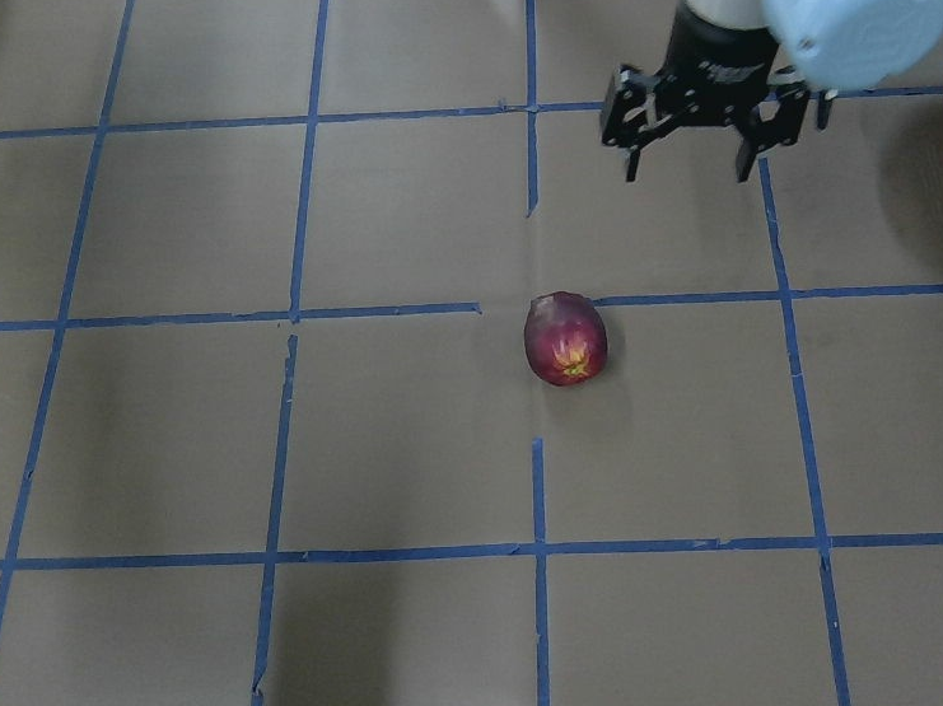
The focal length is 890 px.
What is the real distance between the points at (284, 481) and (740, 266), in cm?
48.9
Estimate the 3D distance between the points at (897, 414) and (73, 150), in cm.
90.7
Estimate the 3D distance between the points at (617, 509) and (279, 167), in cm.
51.6
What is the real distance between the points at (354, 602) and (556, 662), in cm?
18.2
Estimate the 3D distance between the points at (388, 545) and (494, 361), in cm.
19.7
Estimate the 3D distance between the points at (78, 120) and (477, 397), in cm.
57.9
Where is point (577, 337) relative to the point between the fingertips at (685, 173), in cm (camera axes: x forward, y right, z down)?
6.0, -8.5, 13.6
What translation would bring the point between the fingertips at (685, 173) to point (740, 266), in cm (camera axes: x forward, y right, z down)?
16.1, 8.5, 6.7
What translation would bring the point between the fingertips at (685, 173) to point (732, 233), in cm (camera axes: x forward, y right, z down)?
17.6, 8.2, 3.2
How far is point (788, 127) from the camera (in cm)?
66.8
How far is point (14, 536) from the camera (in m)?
0.816
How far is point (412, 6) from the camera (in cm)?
105.0
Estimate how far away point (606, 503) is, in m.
0.798
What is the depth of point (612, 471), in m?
0.809
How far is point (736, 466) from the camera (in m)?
0.804
